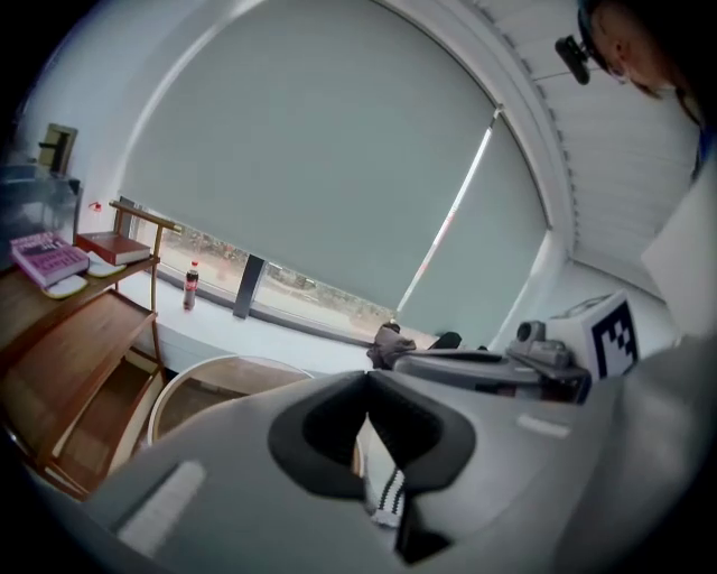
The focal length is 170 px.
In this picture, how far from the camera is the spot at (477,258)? approximately 112.0 cm
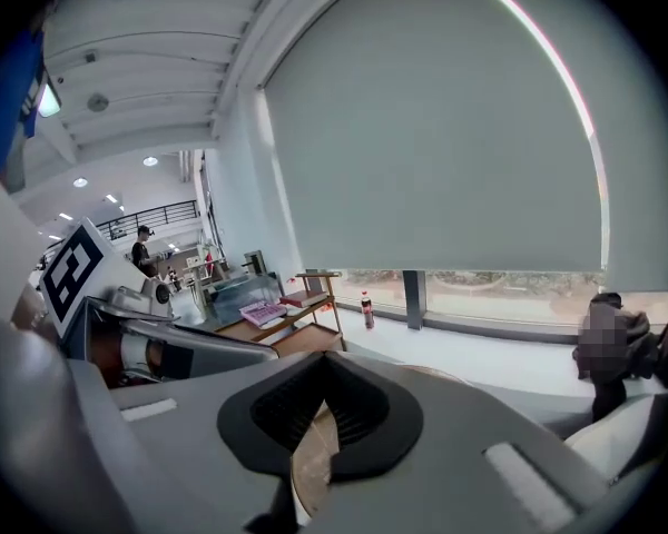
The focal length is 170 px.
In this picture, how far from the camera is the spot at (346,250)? approximately 101.7 cm
